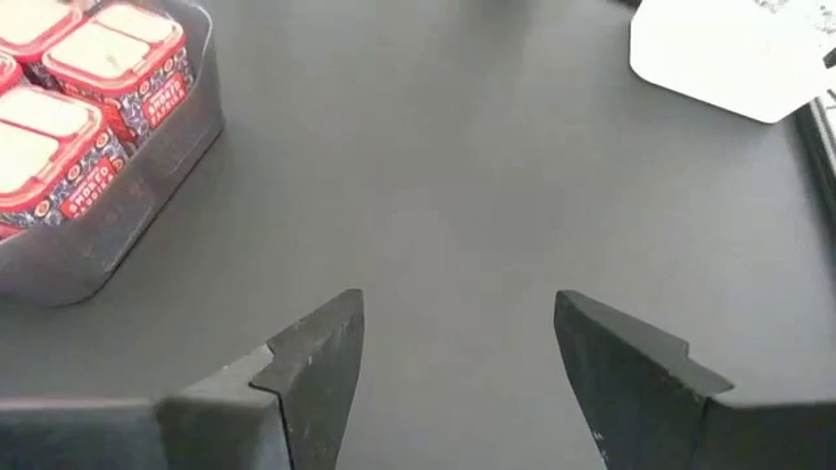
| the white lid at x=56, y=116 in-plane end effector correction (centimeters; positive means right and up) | -18.9, +3.8 |
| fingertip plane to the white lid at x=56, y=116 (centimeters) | 11.9 |
